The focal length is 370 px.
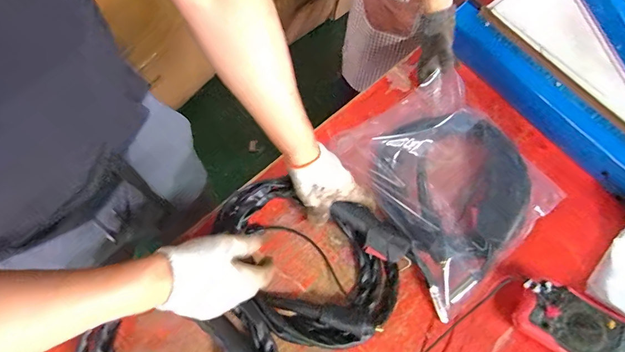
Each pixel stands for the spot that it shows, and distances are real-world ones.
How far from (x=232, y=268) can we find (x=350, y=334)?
8.31 inches

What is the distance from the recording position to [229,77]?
426 mm

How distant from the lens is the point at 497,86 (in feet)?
2.52

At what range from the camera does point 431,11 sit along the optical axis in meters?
0.66

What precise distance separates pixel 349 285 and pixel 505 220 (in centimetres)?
28.0

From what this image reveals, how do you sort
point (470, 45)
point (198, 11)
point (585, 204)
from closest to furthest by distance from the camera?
point (198, 11) → point (585, 204) → point (470, 45)

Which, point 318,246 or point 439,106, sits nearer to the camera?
point 318,246

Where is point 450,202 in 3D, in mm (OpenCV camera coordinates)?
(231, 44, 632)

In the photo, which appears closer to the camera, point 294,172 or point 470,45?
point 294,172

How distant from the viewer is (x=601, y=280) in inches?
24.09

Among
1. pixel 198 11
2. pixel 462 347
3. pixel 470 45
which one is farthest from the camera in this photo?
pixel 470 45

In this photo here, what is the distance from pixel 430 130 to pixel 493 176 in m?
0.13

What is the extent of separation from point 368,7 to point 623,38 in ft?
1.55

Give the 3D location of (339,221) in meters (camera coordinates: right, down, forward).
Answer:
(0.044, 0.074, 0.607)

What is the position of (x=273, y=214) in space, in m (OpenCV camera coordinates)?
(-0.065, 0.065, 0.623)

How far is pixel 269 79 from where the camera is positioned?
1.441ft

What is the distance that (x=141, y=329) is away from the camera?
536 mm

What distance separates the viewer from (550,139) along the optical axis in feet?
2.42

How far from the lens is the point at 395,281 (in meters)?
0.59

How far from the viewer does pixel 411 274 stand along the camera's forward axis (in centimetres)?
60.0

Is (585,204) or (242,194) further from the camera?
(585,204)

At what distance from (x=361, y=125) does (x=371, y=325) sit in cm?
33.8

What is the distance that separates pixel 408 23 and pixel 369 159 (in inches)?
15.78
